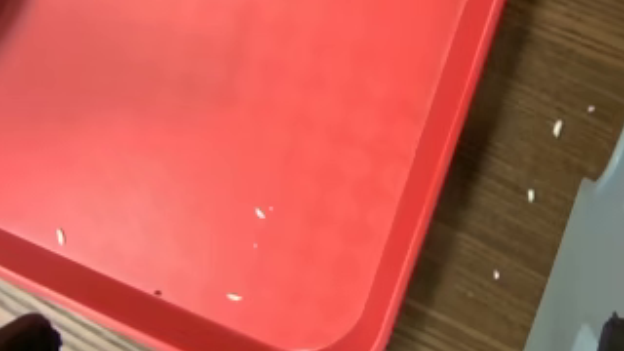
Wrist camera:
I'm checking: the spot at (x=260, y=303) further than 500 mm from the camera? no
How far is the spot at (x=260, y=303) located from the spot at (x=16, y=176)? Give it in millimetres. It's about 135 mm.
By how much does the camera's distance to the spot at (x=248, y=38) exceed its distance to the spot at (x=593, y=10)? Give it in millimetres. 36 mm.
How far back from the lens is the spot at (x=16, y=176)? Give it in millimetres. About 309 mm from the camera.
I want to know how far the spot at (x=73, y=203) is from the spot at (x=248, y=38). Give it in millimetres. That's roughly 118 mm.
